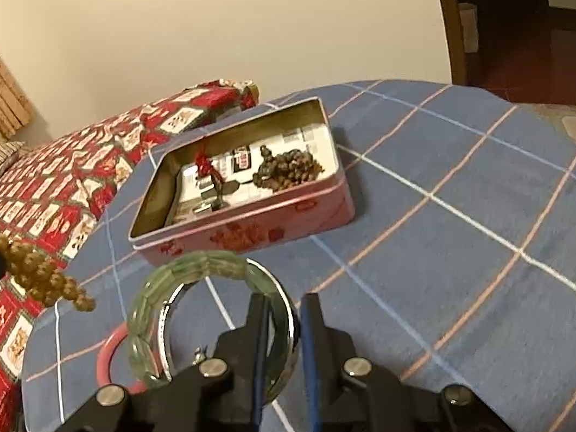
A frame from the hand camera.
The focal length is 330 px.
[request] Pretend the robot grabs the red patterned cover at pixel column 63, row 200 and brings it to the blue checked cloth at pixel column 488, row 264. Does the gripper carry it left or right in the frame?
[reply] Right.
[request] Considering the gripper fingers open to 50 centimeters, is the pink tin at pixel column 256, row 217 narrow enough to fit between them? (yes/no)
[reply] Yes.
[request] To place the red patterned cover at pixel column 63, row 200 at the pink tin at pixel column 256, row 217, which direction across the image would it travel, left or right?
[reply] Right.
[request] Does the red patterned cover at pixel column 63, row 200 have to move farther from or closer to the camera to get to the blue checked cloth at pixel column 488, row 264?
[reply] Closer.
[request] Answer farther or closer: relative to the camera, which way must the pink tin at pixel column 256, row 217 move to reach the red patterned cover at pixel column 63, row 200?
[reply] Farther.
